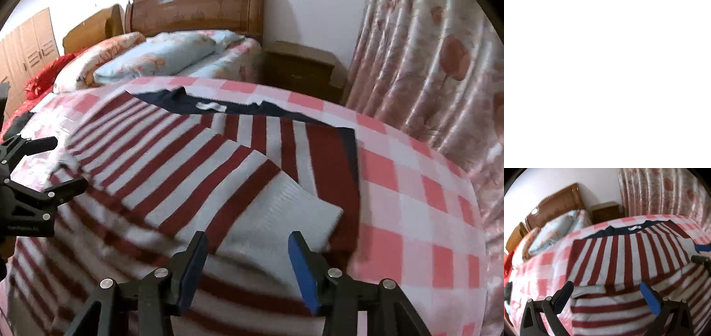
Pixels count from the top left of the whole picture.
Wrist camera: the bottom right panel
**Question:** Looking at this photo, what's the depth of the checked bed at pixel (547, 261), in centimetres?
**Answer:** About 23.3 centimetres from the camera.

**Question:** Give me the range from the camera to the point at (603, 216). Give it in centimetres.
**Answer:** It's 121.7 centimetres away.

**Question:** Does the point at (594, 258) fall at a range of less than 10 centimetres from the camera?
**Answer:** no

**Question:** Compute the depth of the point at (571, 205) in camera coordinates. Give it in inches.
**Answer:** About 44.1 inches.

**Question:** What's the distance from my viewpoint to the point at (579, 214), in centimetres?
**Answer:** About 106.5 centimetres.

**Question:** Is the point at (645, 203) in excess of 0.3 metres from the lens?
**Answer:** yes

